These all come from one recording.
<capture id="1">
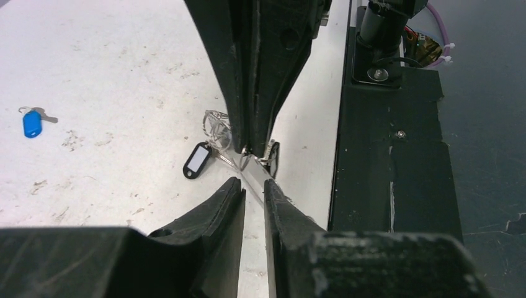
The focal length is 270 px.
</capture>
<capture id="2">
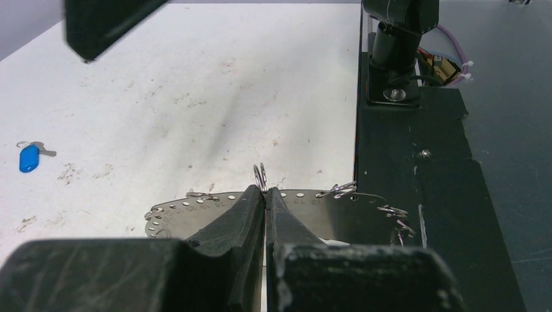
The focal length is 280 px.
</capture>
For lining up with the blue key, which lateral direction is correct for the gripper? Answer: left
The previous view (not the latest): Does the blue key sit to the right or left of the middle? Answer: left
